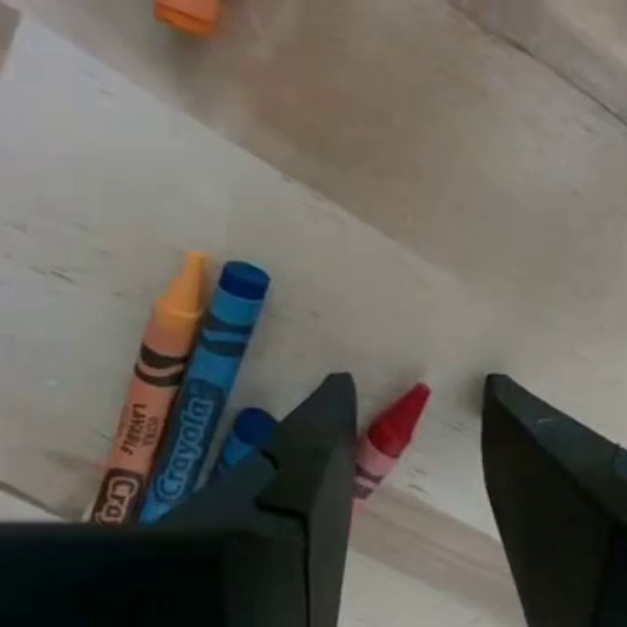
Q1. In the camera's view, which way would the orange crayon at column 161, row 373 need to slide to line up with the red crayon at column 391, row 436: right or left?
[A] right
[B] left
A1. A

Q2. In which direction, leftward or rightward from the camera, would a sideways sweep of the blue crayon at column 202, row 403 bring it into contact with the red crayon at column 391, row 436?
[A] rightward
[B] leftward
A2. A

